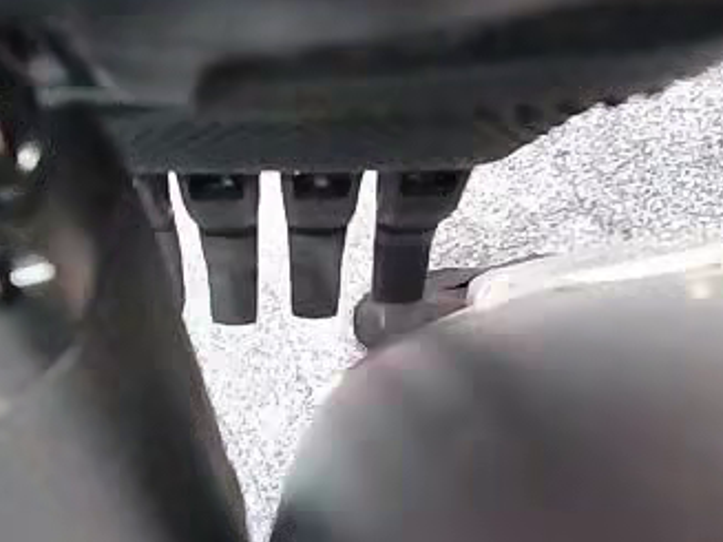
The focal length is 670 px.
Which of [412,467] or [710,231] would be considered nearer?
[412,467]

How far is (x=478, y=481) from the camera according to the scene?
0.078m

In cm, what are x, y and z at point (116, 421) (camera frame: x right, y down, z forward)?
(-2.3, 1.4, 6.0)

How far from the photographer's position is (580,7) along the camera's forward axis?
2.25 inches

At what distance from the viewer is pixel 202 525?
0.072 metres

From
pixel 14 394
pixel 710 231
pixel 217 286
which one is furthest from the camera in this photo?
pixel 710 231

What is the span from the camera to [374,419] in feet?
0.307

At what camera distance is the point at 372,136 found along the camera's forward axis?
7.6cm

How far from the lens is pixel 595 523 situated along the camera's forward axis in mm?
70

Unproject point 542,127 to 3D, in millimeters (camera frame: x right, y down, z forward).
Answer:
(18, -14, 74)

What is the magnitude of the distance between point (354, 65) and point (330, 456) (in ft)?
0.179

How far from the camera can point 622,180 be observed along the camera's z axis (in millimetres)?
683

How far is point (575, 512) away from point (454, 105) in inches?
1.69

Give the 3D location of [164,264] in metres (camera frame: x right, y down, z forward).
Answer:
(-0.021, -0.001, 0.069)

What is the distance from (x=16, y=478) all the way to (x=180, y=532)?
0.021 meters

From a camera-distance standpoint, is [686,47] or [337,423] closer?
[686,47]

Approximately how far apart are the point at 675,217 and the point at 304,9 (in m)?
0.659

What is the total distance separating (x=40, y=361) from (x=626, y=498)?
59mm

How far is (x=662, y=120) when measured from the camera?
2.294 ft

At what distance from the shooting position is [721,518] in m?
0.069

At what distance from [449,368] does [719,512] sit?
3.7cm

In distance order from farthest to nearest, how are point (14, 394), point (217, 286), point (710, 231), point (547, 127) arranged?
1. point (710, 231)
2. point (217, 286)
3. point (547, 127)
4. point (14, 394)
